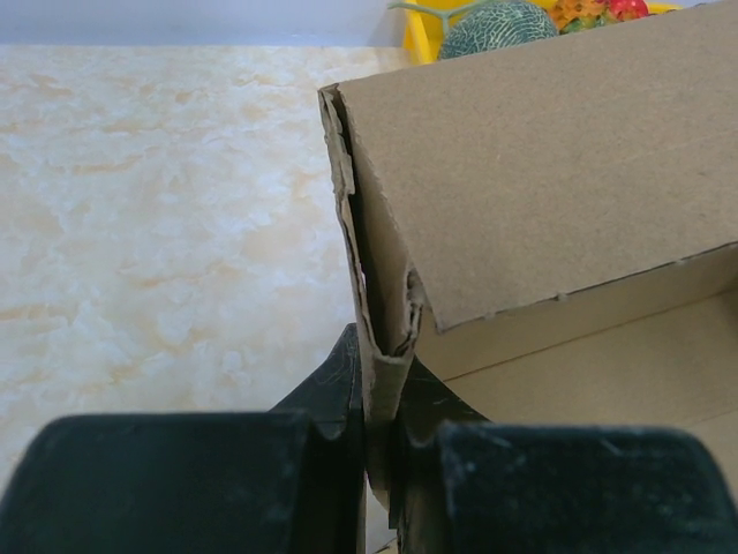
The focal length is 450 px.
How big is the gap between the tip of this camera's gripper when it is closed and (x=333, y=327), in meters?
0.197

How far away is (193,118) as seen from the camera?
17.38 inches

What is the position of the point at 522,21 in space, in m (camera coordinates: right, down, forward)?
(0.126, -0.218, 0.379)

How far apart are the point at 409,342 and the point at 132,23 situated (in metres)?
0.578

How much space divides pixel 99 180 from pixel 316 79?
0.247 metres

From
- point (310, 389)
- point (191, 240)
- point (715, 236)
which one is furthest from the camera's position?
point (191, 240)

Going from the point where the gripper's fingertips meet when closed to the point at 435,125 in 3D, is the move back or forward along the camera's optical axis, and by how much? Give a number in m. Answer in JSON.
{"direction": "back", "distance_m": 0.068}

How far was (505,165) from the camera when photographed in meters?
0.077

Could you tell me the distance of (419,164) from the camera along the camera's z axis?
0.254ft

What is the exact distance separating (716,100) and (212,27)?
55.1 centimetres

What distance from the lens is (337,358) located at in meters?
0.110

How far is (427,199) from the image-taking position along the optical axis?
74 millimetres

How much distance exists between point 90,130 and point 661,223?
18.97 inches

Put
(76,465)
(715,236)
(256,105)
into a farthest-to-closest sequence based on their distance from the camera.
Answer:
(256,105), (715,236), (76,465)

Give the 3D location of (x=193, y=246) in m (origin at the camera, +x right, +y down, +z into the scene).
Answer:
(-0.148, -0.025, 0.365)

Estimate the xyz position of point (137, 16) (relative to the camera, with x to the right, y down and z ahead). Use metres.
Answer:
(-0.259, -0.285, 0.487)

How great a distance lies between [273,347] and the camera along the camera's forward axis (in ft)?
1.076

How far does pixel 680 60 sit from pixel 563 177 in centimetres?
4.2

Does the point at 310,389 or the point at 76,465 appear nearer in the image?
the point at 76,465

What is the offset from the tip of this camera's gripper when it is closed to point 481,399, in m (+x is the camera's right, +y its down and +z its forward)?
(0.054, 0.044, 0.083)

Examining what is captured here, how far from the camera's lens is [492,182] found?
7.6 centimetres

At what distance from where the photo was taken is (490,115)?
0.270 ft

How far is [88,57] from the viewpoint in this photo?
469 mm

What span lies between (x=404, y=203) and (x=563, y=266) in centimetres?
2.6

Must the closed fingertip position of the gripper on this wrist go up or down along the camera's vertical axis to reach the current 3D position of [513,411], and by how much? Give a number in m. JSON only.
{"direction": "down", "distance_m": 0.049}

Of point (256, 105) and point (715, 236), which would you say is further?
point (256, 105)

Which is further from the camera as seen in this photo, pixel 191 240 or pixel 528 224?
pixel 191 240
